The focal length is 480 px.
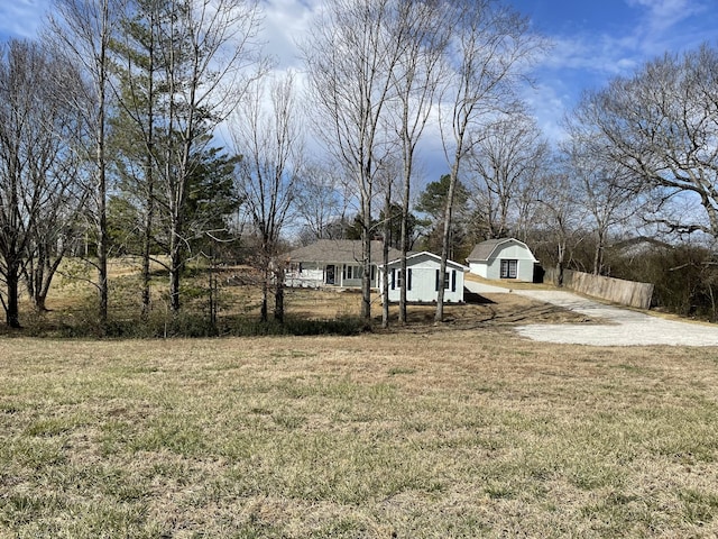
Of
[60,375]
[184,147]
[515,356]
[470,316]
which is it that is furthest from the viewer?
[470,316]

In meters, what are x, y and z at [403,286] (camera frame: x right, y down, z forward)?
(1.83, 0.72, 19.64)

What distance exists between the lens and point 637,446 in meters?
3.82

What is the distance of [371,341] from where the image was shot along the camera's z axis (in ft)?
40.1

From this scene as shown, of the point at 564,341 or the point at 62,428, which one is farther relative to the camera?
the point at 564,341

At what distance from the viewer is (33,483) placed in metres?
2.96

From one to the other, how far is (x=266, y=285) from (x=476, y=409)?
14.0 meters

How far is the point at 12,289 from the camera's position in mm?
15039

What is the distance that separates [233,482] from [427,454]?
1422 mm

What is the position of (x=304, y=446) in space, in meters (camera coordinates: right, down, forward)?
(-0.43, 1.38, 3.72)

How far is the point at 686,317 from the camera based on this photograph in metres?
21.5

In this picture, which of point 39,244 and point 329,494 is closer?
point 329,494

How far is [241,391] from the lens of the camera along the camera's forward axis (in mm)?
5477

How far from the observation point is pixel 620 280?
28203 mm

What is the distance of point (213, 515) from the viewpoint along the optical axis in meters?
2.64

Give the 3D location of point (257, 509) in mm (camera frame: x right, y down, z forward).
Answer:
(-582, 1374, 2730)

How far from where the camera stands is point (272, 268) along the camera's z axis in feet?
58.8

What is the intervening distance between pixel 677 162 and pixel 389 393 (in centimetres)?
1897

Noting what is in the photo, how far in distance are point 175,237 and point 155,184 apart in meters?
2.74

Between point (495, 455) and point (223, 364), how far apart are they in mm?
4789

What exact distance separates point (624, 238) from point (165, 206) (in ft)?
89.8

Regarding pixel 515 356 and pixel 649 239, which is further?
pixel 649 239

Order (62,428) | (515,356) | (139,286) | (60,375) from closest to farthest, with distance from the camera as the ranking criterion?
(62,428) → (60,375) → (515,356) → (139,286)
